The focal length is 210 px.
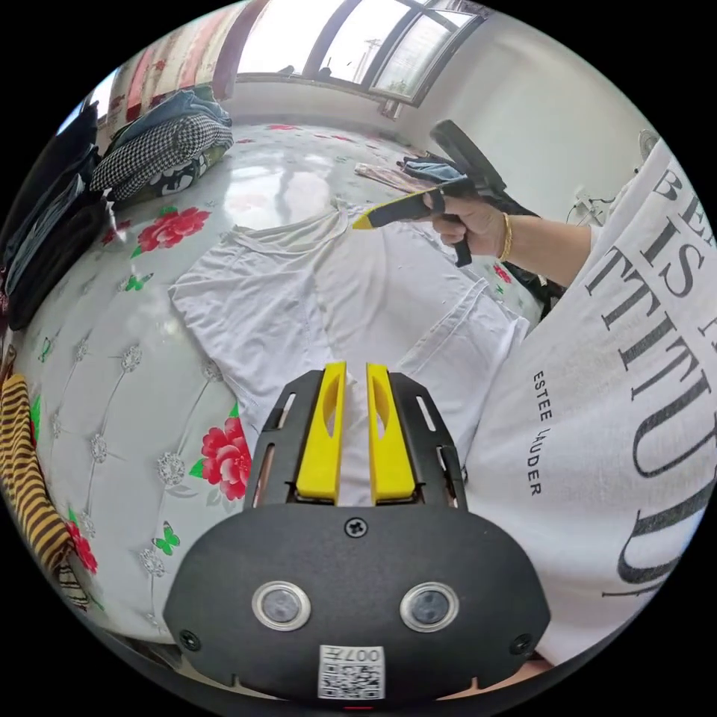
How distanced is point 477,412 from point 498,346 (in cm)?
15.8

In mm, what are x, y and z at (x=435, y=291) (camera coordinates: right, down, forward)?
(130, -127, 338)

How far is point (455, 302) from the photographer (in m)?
0.345

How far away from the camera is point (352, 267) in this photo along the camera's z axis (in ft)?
0.970

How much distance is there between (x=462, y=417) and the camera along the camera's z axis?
0.252 meters

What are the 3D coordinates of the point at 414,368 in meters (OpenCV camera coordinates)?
(0.069, 0.004, 0.261)

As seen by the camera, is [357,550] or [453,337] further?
[453,337]

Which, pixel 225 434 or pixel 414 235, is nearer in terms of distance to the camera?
pixel 225 434

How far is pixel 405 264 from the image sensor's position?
340 mm

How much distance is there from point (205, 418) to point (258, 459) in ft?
0.490

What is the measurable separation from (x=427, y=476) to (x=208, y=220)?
45.1cm

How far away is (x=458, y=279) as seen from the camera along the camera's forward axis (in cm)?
38.3

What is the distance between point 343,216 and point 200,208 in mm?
286

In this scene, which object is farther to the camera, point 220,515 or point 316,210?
point 316,210

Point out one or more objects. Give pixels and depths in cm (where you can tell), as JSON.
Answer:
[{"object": "striped cloth", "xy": [26, 462]}, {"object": "white short-sleeve shirt", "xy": [373, 298], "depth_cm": 28.5}, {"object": "flowered bed cover", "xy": [112, 388]}]

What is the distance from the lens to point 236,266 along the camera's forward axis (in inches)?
9.24

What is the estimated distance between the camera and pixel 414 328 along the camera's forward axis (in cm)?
28.8

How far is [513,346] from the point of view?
366 millimetres
